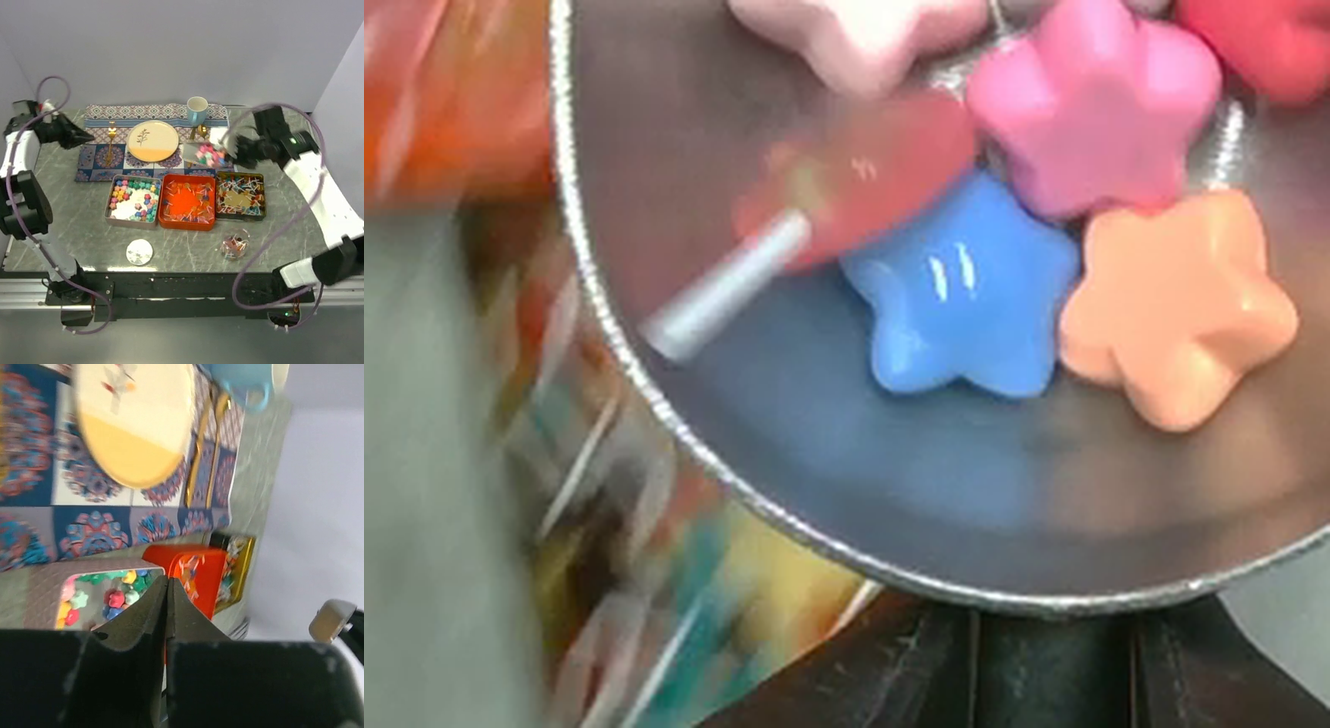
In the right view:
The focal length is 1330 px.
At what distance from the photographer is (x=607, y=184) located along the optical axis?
0.111 meters

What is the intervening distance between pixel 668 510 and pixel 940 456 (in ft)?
0.855

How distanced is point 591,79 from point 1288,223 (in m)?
0.065

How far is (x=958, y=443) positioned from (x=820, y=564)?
268 millimetres

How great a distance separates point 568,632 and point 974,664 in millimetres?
289

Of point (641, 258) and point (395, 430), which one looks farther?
point (395, 430)

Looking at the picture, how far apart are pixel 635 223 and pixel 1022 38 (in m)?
0.042

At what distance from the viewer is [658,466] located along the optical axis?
37.1 centimetres

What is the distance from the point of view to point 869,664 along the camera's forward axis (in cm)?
10.2

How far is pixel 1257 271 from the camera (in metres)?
0.123

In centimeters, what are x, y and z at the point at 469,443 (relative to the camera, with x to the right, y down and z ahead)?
(-9.7, 2.1, 37.3)

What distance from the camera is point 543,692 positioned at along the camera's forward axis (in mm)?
385

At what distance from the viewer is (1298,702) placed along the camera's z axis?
0.286 feet

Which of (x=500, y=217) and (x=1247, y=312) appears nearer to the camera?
(x=1247, y=312)

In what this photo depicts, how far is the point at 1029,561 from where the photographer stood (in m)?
0.110

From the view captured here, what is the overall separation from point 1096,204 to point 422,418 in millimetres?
277

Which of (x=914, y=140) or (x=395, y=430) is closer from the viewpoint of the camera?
(x=914, y=140)

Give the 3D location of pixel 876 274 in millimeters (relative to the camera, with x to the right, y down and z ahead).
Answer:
(3, -8, 125)

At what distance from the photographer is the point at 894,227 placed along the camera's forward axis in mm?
125

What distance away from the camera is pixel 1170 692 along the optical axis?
0.300 feet

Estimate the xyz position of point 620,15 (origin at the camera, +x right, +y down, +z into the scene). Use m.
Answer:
(-0.018, -0.028, 0.113)
